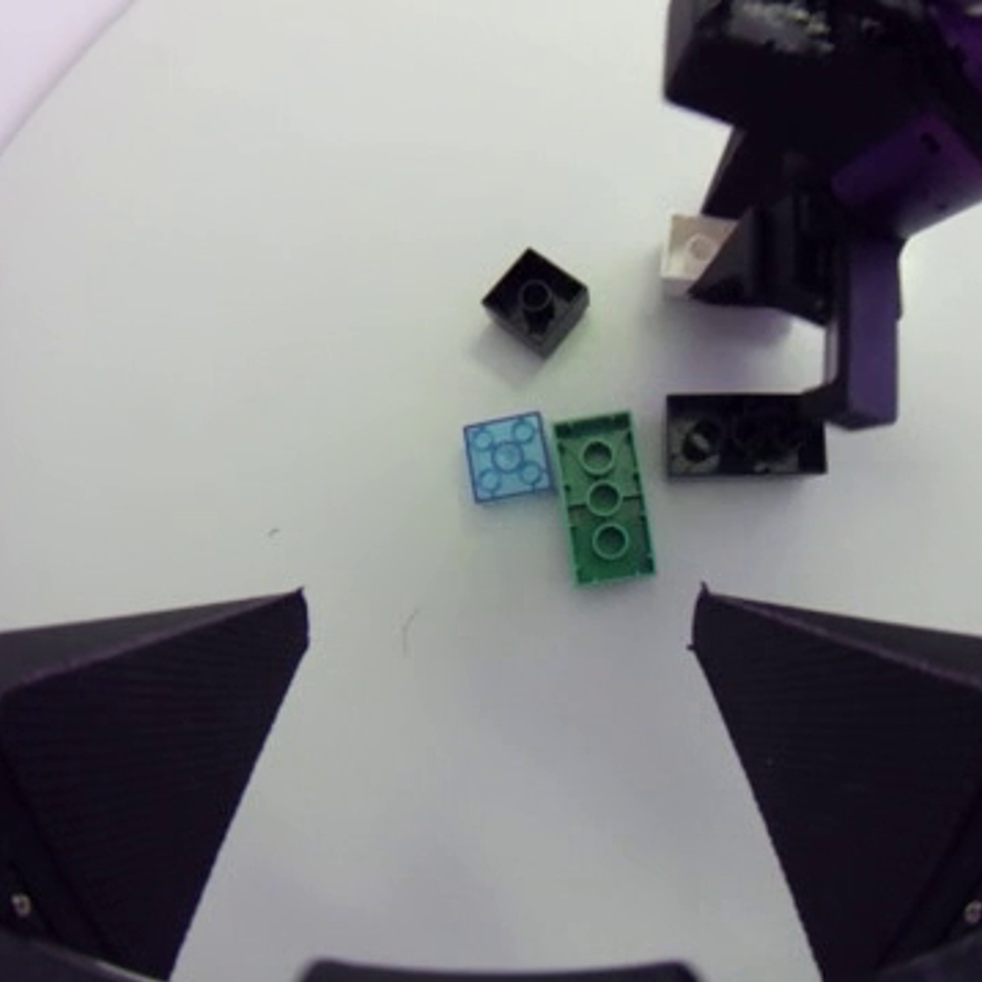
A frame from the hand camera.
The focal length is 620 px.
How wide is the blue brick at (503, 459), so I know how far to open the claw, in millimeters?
About 31 mm

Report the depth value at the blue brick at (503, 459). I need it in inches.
About 9 in

